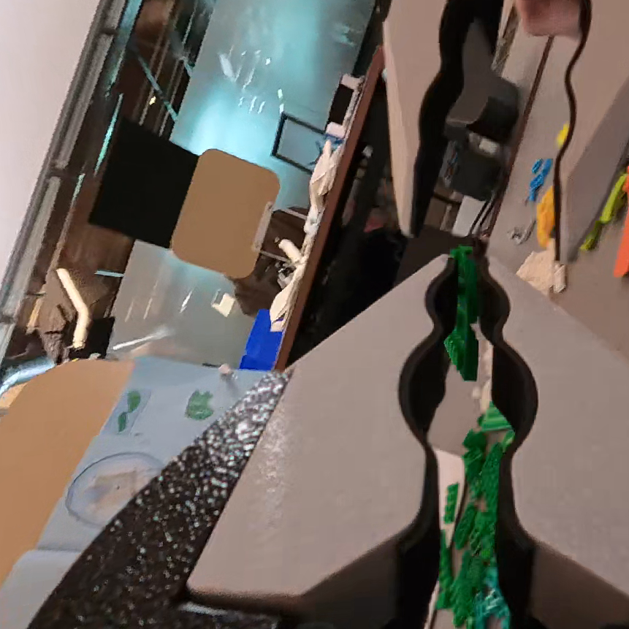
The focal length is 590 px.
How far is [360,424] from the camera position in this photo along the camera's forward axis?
0.284ft

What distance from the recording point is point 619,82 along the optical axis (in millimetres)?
139

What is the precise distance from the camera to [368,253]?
227.7 cm

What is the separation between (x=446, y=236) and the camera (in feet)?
2.31

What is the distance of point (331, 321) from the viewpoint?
1.91 meters

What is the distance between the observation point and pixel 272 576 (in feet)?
0.22

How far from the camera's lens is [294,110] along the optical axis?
166.07 inches

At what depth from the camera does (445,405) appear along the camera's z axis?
56.5cm
